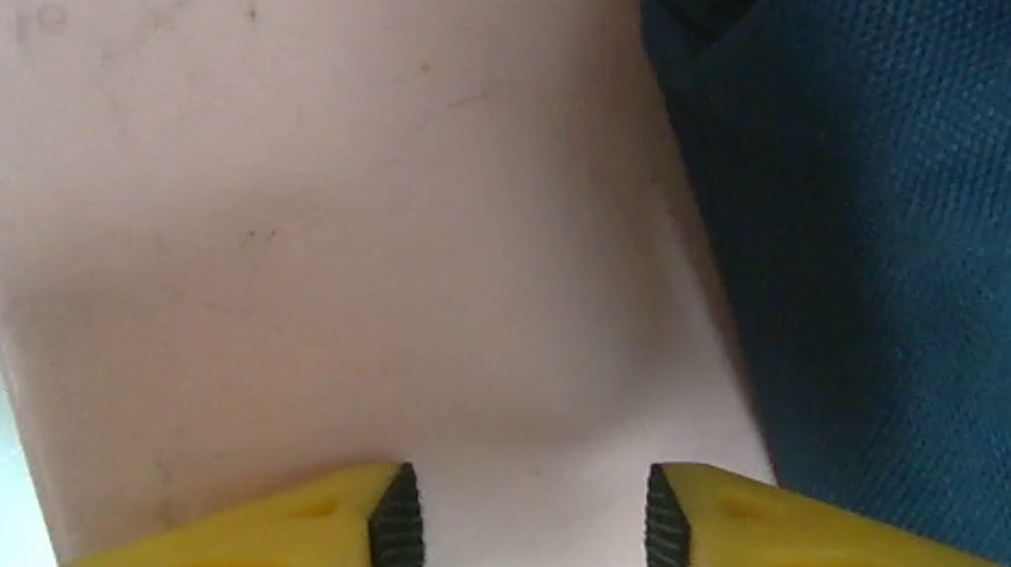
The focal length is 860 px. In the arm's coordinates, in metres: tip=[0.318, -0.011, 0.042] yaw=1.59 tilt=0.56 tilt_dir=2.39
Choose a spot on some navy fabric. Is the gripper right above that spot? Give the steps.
Navy fabric: pixel (990, 274)
Where the gripper would land: (485, 462)
Error right in the image ≈ 0.040 m
Error up in the image ≈ 0.026 m
Image right, in the arm's axes = (cos(yaw), sin(yaw)) = (cos(1.59), sin(1.59)) = (-0.019, 1.000)
Image up, in the arm's axes = (-sin(yaw), cos(yaw)) = (-1.000, -0.019)
Move = error right × image right + error up × image up = 0.040 × (-0.019, 1.000) + 0.026 × (-1.000, -0.019) = (-0.027, 0.040) m
Target = tip + move = (0.318, -0.011) + (-0.027, 0.040) = (0.291, 0.029) m
Length of the move = √((-0.027)² + 0.040²) = 0.048 m
Lined up (within 0.02 m)? 0.048 ≥ 0.02, so no
